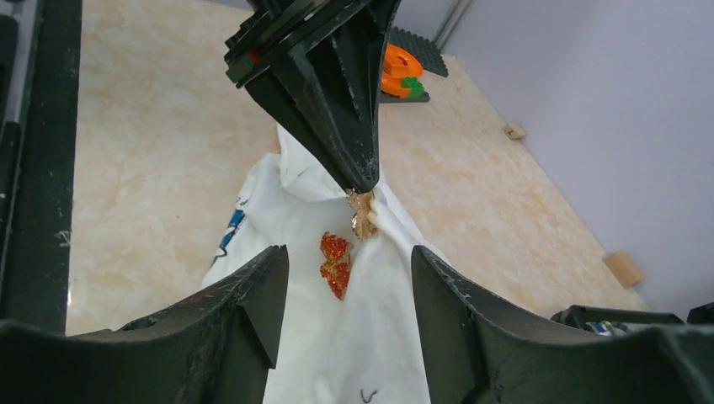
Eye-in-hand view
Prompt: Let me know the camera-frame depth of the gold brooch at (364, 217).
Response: Around 20.7 cm.

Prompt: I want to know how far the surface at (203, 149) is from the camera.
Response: It's about 38.9 cm away.

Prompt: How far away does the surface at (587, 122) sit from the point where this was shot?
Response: About 61.7 cm.

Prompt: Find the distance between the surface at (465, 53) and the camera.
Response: 82.9 cm from the camera.

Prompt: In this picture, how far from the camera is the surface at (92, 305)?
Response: That's 26.2 cm.

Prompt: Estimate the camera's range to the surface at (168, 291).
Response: Close to 28.8 cm.

